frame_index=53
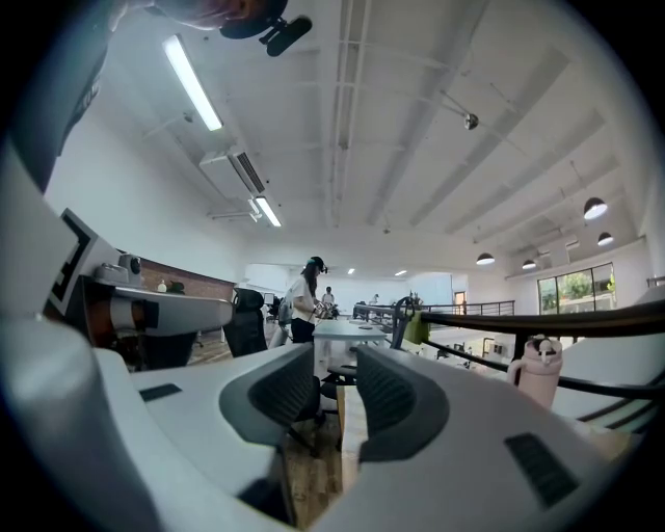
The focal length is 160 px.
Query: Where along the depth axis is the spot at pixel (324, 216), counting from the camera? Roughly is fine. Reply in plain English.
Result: The spot at pixel (324, 216) appears at a camera distance of 14 ft.
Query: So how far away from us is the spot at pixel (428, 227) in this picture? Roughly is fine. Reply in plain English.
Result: Seen from the camera, the spot at pixel (428, 227) lies at a depth of 15 ft.
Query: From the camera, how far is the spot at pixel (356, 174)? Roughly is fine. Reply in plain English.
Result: The estimated depth of the spot at pixel (356, 174) from the camera is 10 ft.
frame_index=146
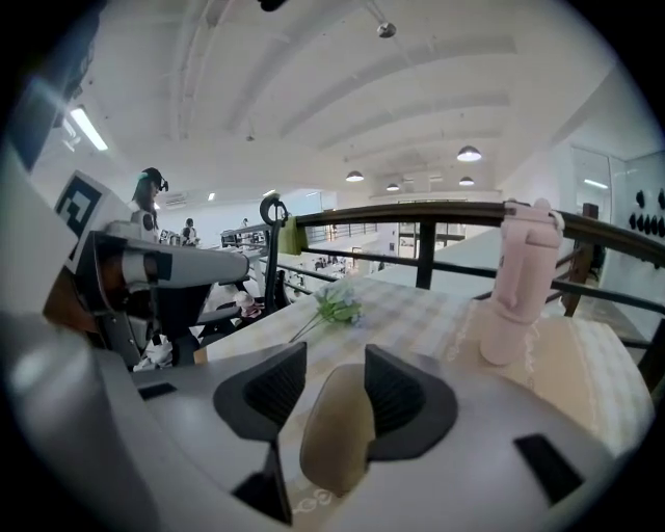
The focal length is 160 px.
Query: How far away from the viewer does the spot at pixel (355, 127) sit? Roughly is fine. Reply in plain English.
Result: Relative to the camera, the spot at pixel (355, 127) sits at a depth of 11 ft.
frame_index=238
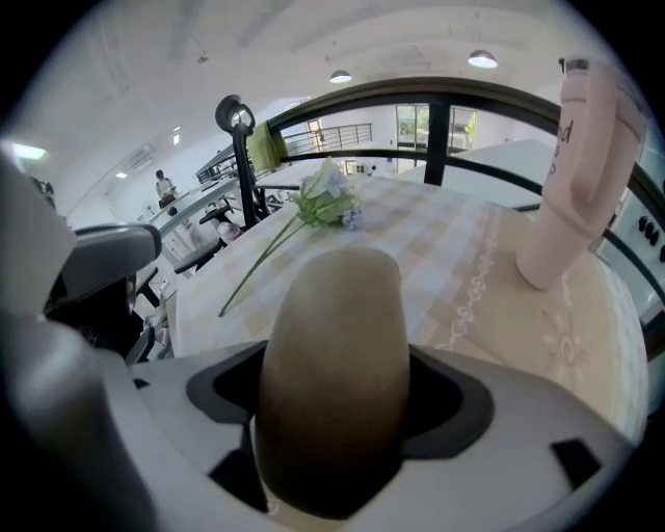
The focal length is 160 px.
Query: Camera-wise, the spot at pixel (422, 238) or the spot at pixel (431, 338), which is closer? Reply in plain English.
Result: For the spot at pixel (422, 238) versus the spot at pixel (431, 338), closer to the camera is the spot at pixel (431, 338).
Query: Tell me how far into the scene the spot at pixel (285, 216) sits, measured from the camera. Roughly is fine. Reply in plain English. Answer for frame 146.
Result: Along the camera's viewing axis, the spot at pixel (285, 216) is 3 ft out.
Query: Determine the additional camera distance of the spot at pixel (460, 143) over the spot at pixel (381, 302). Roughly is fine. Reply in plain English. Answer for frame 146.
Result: The range offset of the spot at pixel (460, 143) beyond the spot at pixel (381, 302) is 9 ft.
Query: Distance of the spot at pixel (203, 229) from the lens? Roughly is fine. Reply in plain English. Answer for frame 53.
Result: The distance between the lens and the spot at pixel (203, 229) is 10 ft.
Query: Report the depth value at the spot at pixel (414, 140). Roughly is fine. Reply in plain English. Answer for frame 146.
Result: The spot at pixel (414, 140) has a depth from the camera of 12 ft.
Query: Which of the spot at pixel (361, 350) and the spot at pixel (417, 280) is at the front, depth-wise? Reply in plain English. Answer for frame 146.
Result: Of the spot at pixel (361, 350) and the spot at pixel (417, 280), the lower depth value goes to the spot at pixel (361, 350).
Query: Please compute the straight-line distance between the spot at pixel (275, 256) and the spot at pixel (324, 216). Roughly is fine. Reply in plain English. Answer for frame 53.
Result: As the crow flies, the spot at pixel (275, 256) to the spot at pixel (324, 216) is 6 ft.
